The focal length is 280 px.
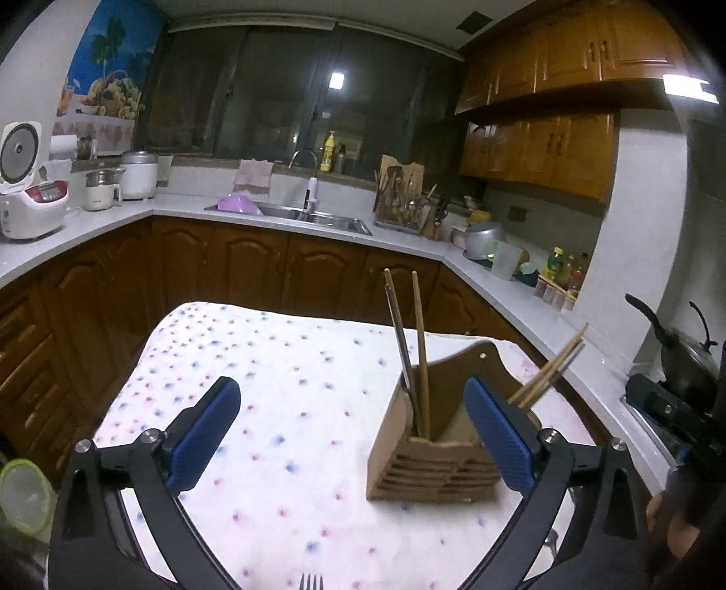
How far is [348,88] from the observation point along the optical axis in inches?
59.18

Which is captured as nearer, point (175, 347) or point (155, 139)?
point (175, 347)

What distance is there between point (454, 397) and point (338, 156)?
1647mm

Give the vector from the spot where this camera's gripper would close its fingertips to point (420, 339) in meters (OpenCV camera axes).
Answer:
(0.063, 0.001, 0.108)

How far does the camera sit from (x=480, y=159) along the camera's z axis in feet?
4.66

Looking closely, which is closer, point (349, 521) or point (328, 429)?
point (349, 521)

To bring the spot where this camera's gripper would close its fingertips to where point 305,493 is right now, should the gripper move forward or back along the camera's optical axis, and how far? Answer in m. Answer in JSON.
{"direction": "forward", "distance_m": 0.108}

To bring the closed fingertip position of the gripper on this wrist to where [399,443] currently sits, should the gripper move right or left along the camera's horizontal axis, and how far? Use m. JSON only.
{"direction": "right", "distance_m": 0.041}

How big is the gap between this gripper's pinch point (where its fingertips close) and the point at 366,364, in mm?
344

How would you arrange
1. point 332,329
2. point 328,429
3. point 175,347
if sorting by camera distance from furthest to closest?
point 332,329 > point 175,347 > point 328,429

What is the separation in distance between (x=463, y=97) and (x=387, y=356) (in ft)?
6.00

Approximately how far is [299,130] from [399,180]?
758mm

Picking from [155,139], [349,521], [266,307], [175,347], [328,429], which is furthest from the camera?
[155,139]

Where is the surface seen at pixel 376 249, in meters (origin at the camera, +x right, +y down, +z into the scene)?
(0.120, -0.217, 1.245)

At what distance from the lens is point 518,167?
3.546ft

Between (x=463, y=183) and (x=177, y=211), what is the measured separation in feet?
5.95

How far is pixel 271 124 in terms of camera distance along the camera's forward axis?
1554 millimetres

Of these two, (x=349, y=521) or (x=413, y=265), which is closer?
(x=349, y=521)

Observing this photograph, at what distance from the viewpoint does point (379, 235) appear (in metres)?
1.35

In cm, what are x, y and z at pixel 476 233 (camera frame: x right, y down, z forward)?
(63.2, -32.3, 127.6)

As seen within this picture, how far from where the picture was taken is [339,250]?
48.42 inches

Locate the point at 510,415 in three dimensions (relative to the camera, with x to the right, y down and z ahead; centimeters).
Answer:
(5.3, 3.9, 7.5)

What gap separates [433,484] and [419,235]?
5.150ft

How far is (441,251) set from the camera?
1.38m

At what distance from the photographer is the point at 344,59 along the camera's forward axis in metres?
1.40

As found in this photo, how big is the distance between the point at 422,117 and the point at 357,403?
75.41 inches

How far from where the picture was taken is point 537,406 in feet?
1.40
